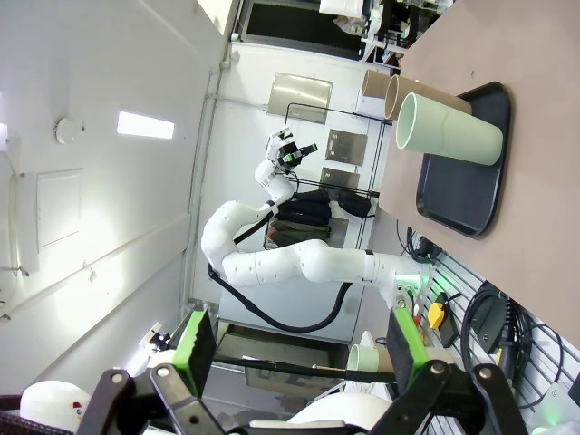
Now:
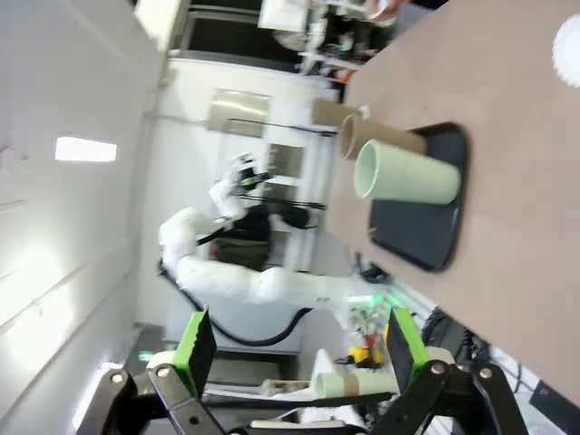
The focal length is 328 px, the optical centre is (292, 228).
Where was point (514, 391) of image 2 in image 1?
[551, 381]
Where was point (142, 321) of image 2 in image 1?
[196, 297]
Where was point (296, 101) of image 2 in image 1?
[359, 87]
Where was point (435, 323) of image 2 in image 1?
[480, 303]
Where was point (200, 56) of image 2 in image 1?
[261, 41]
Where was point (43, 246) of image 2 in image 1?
[98, 215]
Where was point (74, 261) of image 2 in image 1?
[130, 231]
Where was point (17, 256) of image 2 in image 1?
[71, 223]
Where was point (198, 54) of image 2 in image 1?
[259, 39]
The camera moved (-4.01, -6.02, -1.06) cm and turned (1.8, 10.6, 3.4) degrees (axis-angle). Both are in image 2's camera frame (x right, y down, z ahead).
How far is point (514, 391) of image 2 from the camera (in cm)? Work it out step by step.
In image 1: (551, 381)
Lens distortion: too large to triangulate
Estimated depth ≈ 43.7 cm
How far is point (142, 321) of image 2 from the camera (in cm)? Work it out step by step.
In image 1: (196, 297)
Lens distortion: too large to triangulate
Estimated depth ≈ 453.1 cm
